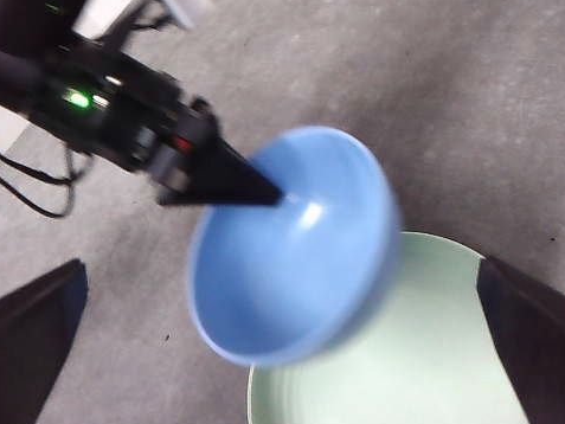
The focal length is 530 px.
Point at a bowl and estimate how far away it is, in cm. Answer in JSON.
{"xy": [290, 244], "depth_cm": 35.5}
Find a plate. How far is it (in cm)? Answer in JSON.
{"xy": [425, 361], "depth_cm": 35.2}
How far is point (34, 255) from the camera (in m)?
0.625
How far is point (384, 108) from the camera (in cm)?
50.6
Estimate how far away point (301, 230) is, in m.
0.358
